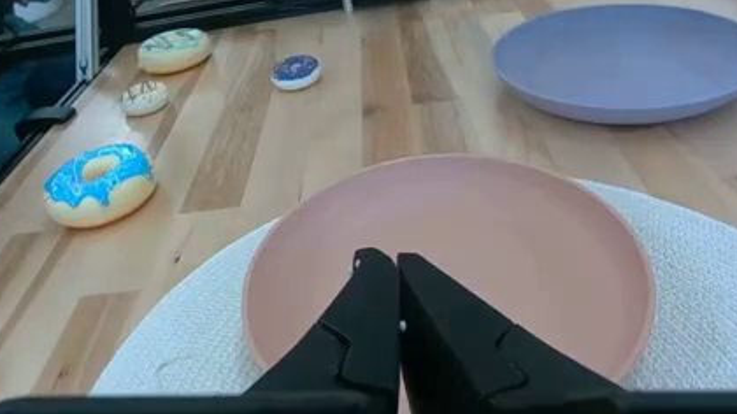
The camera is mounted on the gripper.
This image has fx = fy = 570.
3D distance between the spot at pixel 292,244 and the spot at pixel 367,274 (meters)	0.23
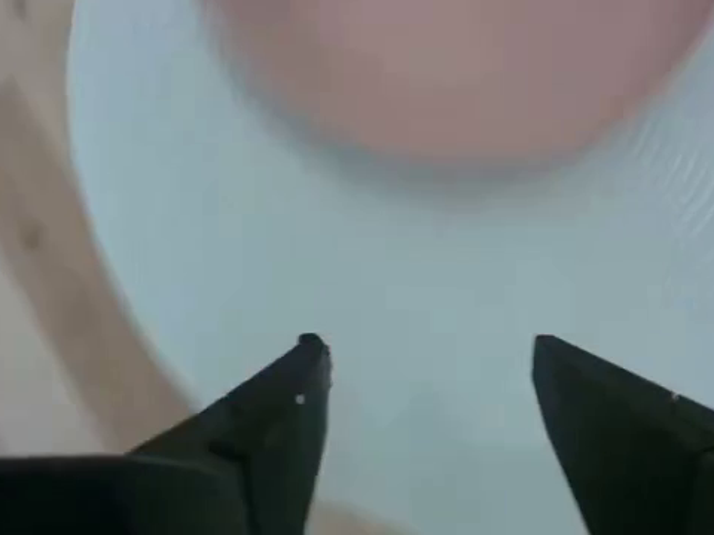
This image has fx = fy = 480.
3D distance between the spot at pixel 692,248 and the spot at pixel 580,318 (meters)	0.05
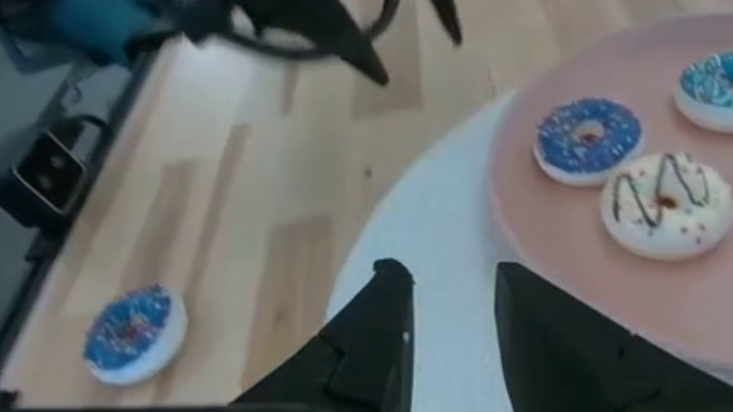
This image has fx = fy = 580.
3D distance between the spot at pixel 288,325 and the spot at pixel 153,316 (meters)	0.06
